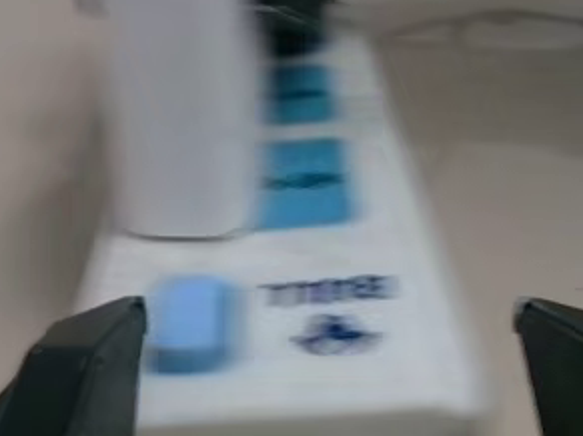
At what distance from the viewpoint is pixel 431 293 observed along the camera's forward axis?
121mm

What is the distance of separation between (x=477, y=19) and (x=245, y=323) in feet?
0.820

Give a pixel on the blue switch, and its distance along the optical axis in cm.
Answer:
(189, 325), 11.1 cm

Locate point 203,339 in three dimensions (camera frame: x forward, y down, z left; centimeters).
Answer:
(10.8, 1.7, 1.2)

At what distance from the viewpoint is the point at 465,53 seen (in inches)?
12.00

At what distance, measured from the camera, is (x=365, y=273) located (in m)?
0.127

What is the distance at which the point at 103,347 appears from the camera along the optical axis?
0.081m

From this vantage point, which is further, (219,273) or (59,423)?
(219,273)

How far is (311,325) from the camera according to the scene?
116mm

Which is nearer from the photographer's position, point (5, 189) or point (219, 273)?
point (219, 273)

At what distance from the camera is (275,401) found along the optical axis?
102 millimetres

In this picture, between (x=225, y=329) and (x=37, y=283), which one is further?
(x=37, y=283)

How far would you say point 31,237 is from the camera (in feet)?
0.650

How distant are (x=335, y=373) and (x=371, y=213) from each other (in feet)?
0.140

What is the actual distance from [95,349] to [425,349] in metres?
0.050

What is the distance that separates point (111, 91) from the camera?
0.412 feet

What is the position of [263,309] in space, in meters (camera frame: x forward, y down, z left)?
(0.120, 0.014, 0.004)

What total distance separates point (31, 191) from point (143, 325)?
127mm
